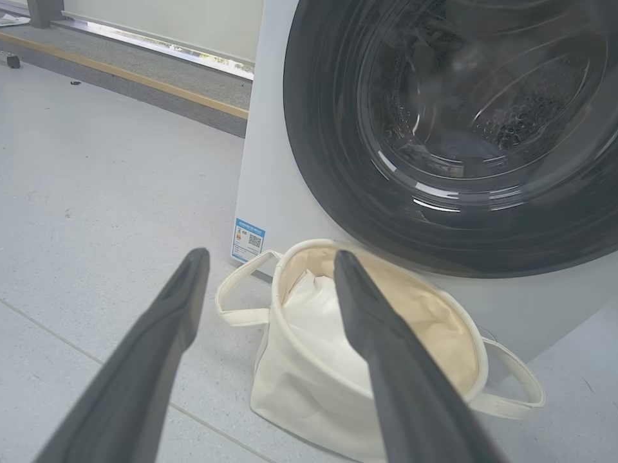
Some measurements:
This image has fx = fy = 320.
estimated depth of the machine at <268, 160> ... 53.5 centimeters
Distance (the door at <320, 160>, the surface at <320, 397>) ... 31.8 centimeters
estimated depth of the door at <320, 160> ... 46.6 centimeters
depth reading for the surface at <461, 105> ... 43.7 centimeters
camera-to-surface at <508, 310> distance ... 54.8 centimeters
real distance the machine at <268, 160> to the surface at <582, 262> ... 46.0 centimeters
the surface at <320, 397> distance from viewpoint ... 39.7 centimeters
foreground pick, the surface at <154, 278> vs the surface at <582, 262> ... the surface at <582, 262>
